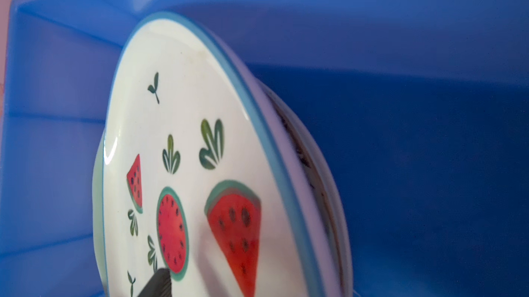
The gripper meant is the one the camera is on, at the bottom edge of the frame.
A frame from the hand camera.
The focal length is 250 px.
Operator: How much left-right adjustment before the fingers are lined up with the white watermelon plate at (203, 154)?
Robot: Left by 0.008 m.
Operator: Test item: indicate whether the blue plastic bin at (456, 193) is located left or right of the gripper.
(A) left
(B) right
Robot: B
Operator: How far forward until the jaws are level with the white watermelon plate?
Robot: 0.019 m.
Operator: Along the tool's pointing axis, how far past the tip is the blue plastic bin?
Robot: 0.015 m.
